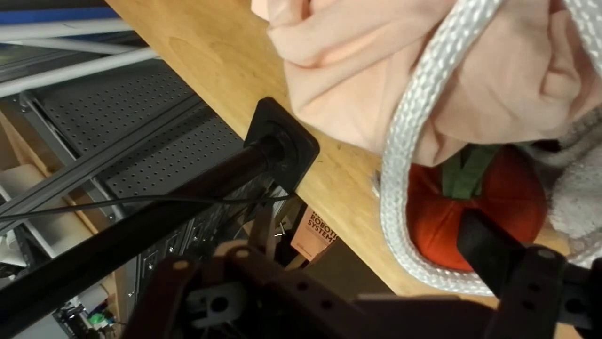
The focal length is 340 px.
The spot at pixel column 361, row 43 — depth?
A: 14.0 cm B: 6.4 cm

A

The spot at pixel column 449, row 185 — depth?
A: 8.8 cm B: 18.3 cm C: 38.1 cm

B

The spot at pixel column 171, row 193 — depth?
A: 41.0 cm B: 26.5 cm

B

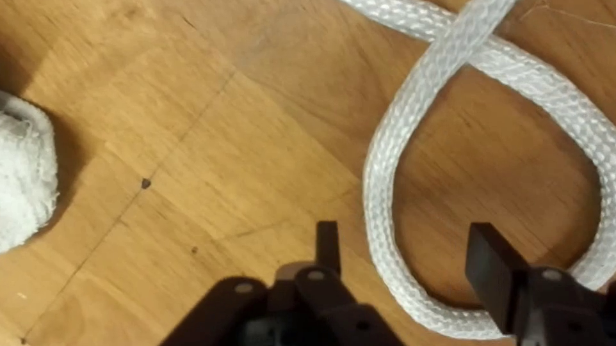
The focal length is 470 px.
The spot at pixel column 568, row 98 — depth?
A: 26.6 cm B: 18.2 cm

B

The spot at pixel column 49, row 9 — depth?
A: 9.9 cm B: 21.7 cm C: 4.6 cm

B

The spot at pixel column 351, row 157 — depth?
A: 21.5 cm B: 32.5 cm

A

